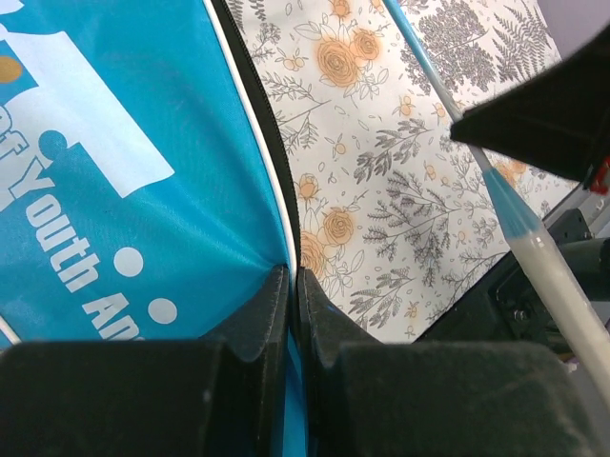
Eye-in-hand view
Prompt: If you measured straight from the spot at pixel x=223, y=71 to the spot at pixel x=169, y=301 with a ruler, what would you get? Reply in plain English.
Response: They're about 9.9cm apart.

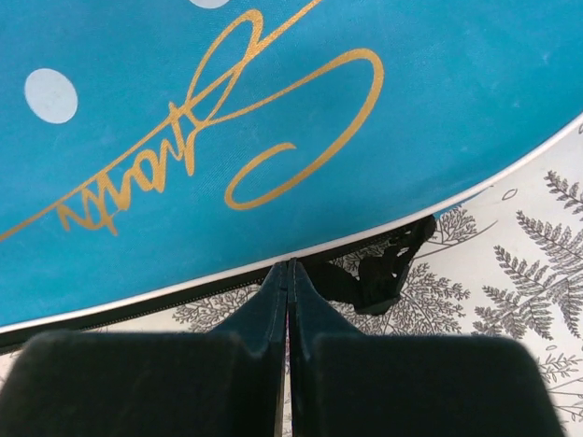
Prompt: If you measured straight from the spot at pixel x=78, y=158 to the spot at pixel x=50, y=96 with a ruler, what would you get? Reply in plain English.
Response: They're about 2.1cm apart.

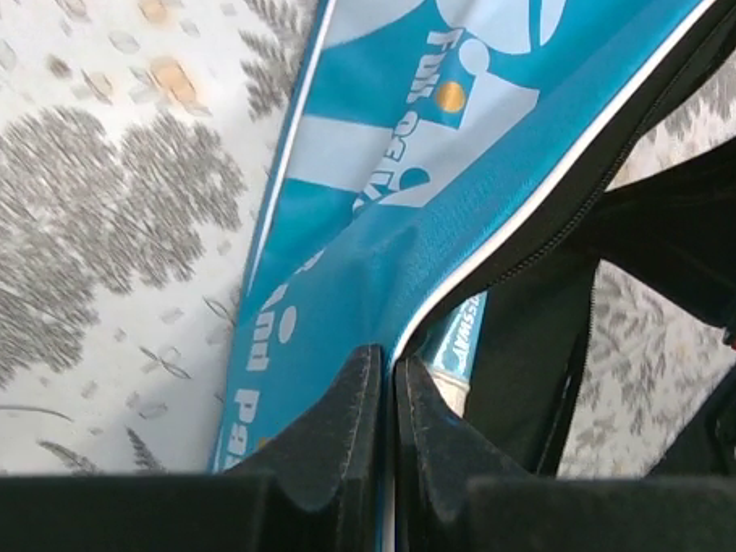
Prompt: If you measured straight from the spot at pixel x=324, y=86 to the spot at pixel x=78, y=269 with a ruler, what would you get? Reply in plain English.
Response: They're about 11.6cm apart.

